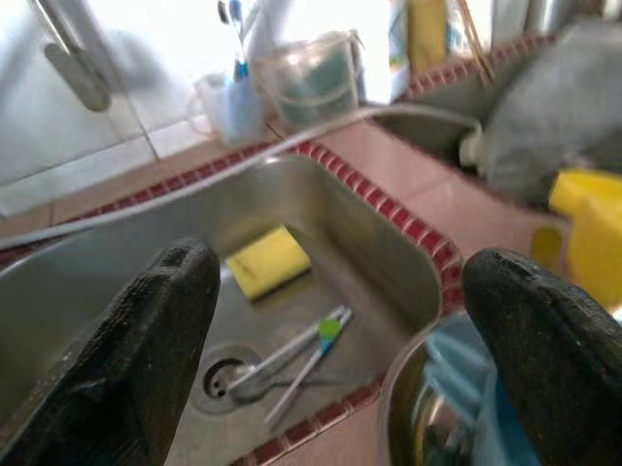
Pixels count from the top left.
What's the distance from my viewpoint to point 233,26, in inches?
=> Its depth is about 15.0 in.
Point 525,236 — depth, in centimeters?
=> The camera is 28.6 cm from point 525,236.
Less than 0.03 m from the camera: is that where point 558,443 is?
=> no
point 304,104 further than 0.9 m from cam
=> no
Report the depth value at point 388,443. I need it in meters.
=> The camera is 0.172 m from point 388,443.
